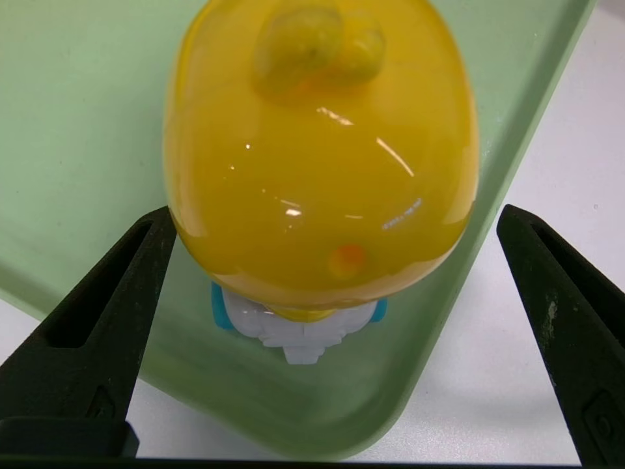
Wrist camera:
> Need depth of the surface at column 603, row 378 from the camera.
0.075 m
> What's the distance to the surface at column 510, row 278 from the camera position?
0.170 m
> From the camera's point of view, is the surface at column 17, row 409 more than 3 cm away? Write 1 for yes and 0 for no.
1
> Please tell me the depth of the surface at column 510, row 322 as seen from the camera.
0.167 m
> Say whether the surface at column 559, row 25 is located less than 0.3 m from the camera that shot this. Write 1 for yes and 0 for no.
1
